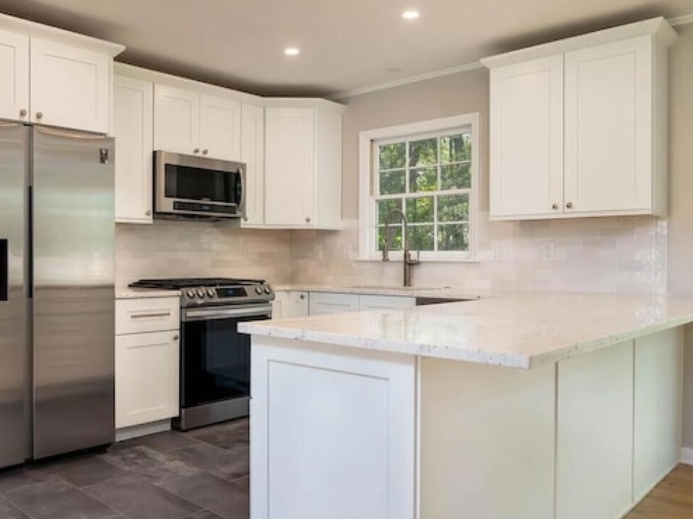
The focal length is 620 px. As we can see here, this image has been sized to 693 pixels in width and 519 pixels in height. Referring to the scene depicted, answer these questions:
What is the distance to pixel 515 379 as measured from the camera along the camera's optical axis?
1.98 meters

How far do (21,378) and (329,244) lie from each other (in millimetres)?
2685

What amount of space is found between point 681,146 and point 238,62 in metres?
2.77

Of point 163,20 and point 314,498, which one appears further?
point 163,20

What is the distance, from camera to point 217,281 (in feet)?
14.6

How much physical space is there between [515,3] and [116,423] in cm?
323

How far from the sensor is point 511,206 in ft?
12.5

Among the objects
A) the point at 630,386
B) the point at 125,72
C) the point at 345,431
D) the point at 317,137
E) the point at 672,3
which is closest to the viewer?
the point at 345,431

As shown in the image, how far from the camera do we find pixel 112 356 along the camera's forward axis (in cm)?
346

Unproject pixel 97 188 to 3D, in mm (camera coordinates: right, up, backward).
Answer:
(-1375, 394, -3346)

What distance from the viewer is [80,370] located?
3314 millimetres

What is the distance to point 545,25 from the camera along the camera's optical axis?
3.59 m

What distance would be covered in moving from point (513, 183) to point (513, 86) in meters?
0.59

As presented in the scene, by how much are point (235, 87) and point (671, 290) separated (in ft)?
11.0

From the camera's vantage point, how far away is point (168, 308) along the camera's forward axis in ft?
12.6

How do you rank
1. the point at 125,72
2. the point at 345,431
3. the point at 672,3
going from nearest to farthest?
the point at 345,431, the point at 672,3, the point at 125,72

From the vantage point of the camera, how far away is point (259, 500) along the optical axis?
1972mm

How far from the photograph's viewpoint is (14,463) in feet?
10.1

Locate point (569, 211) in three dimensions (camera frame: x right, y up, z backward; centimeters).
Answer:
(126, 27, -359)

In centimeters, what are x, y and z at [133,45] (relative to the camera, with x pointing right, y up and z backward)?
(-134, 135, -382)

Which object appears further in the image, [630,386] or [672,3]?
[672,3]

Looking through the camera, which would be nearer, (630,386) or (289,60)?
(630,386)

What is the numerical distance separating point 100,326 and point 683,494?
3.07 metres
